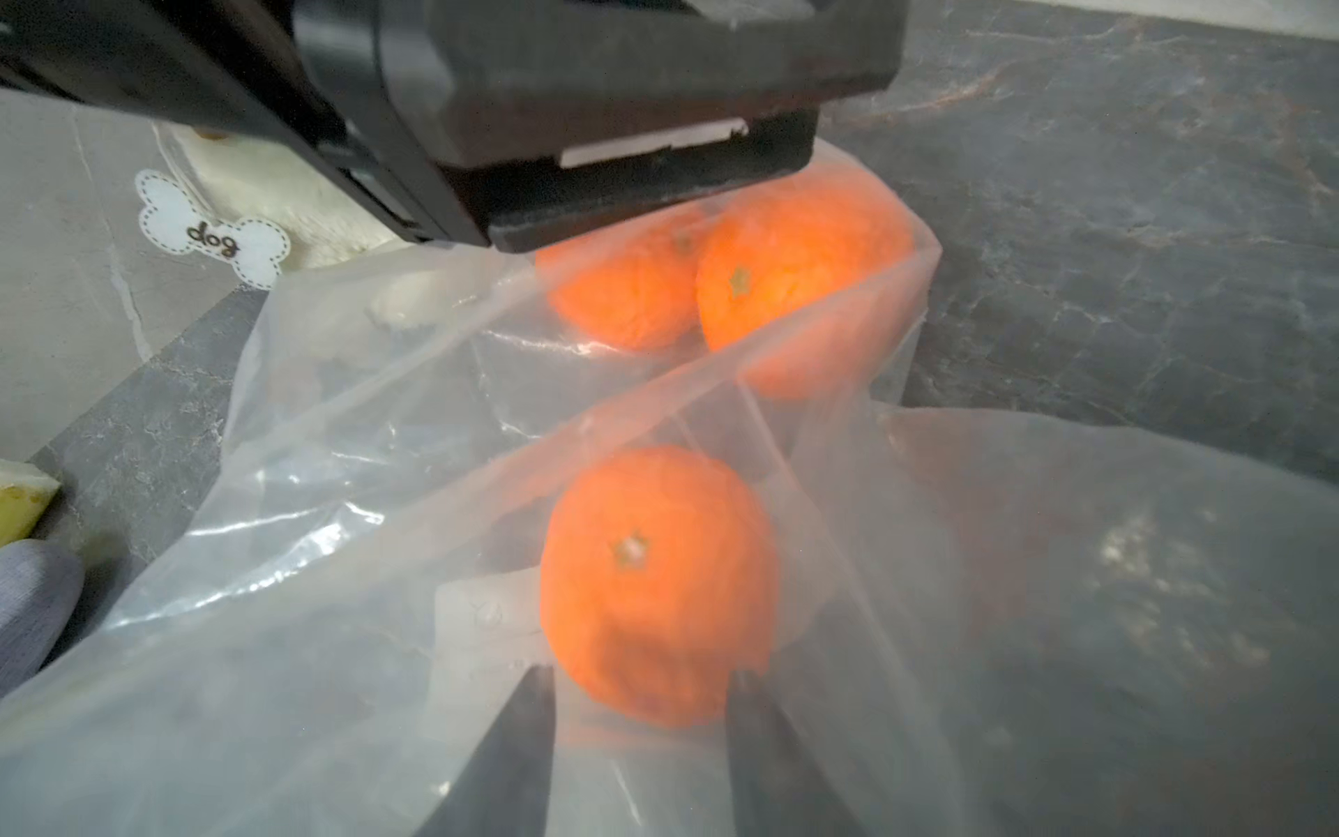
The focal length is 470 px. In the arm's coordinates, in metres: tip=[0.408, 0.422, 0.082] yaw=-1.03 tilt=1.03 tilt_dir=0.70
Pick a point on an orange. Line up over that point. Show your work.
Orange: pixel (639, 315)
Spot straight below the gripper: (701, 701)
Offset right in the picture ≈ -0.007 m
Offset up in the picture ≈ 0.105 m
Picture right, in the arm's axes = (cos(yaw), sin(yaw)) = (cos(-1.03), sin(-1.03)) = (0.515, -0.857)
Picture up, in the arm's axes = (-sin(yaw), cos(yaw)) = (0.857, 0.515)
Move = offset right × picture right + offset up × picture up = -0.007 × (0.515, -0.857) + 0.105 × (0.857, 0.515) = (0.086, 0.060) m
Target = tip + move = (0.408, 0.422) + (0.086, 0.060) = (0.494, 0.482) m
Distance to move = √(0.086² + 0.060²) = 0.105 m
Already lined up (within 0.02 m)? 0.105 ≥ 0.02, so no
